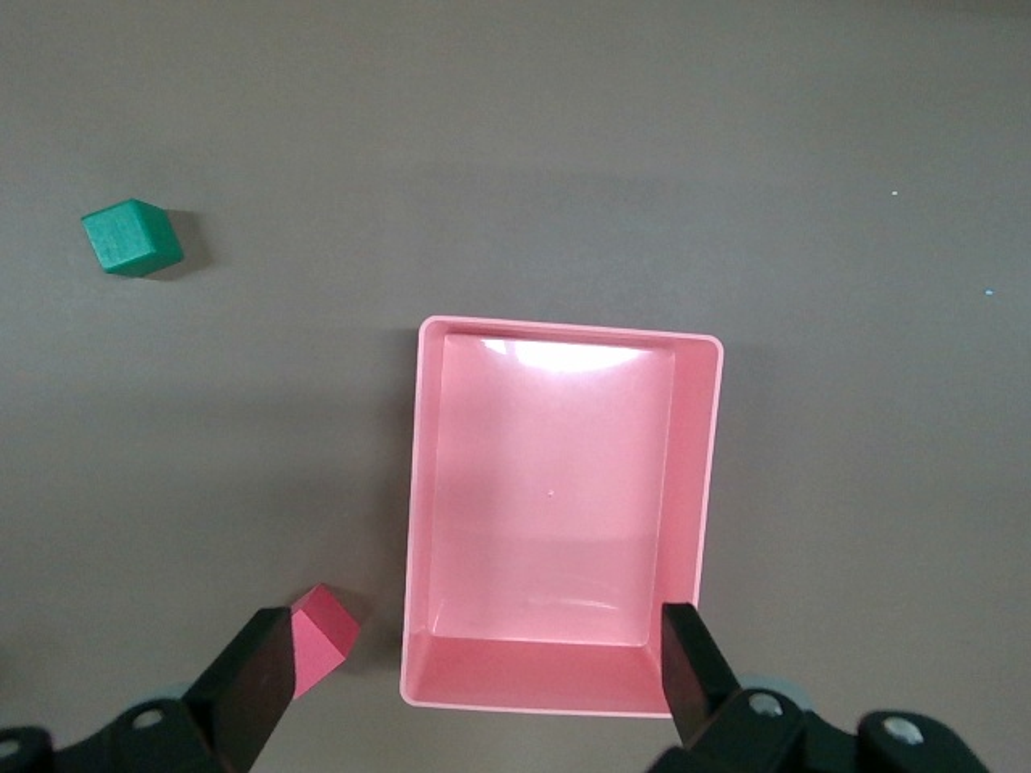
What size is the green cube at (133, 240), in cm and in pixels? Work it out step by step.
True size ≈ 6.2 cm
Edges: (119, 203), (146, 273)
Size in pixels = √((146 − 119)² + (273 − 203)²) = 75 px
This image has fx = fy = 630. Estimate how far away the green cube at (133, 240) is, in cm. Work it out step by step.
Depth = focal length × true size ÷ size in pixels = 630 × 6.2 ÷ 75 = 52.1 cm
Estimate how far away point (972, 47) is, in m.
0.568
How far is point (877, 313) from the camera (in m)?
0.588
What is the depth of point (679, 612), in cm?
14.2
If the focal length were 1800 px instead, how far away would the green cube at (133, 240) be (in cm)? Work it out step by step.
Depth = focal length × true size ÷ size in pixels = 1800 × 6.2 ÷ 75 = 148.8 cm
